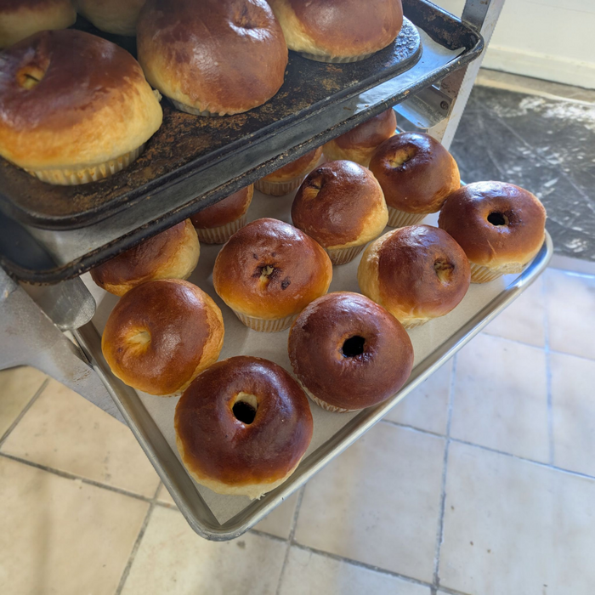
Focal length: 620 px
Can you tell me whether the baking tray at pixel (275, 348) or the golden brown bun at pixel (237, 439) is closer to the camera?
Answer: golden brown bun
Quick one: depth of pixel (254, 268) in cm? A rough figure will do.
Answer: 57
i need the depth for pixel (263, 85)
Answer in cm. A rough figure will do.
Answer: 49
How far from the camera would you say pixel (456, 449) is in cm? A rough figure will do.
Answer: 87
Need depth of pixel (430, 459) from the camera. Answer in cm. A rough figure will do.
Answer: 86
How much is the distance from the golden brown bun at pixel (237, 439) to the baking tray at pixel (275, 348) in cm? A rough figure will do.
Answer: 14
